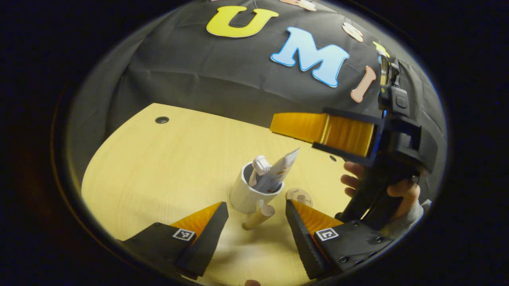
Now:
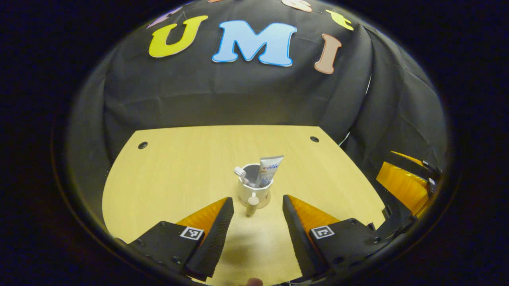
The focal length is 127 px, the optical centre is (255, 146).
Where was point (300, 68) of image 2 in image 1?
[340, 92]
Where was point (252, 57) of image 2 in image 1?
[307, 69]
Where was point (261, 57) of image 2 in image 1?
[314, 71]
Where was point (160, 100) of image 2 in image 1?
[197, 78]
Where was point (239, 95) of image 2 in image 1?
[283, 100]
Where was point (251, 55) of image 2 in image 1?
[307, 67]
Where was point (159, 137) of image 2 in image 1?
[184, 116]
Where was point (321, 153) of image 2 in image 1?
[340, 170]
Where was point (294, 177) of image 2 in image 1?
[328, 188]
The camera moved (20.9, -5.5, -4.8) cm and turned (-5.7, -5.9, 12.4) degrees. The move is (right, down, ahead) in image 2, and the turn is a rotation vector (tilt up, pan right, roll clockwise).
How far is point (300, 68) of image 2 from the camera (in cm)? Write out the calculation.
Match in image 1: (340, 92)
Lens distortion: too large to triangulate
Depth ≈ 52.6 cm
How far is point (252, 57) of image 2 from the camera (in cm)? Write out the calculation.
Match in image 1: (307, 69)
Lens distortion: too large to triangulate
Depth ≈ 44.8 cm
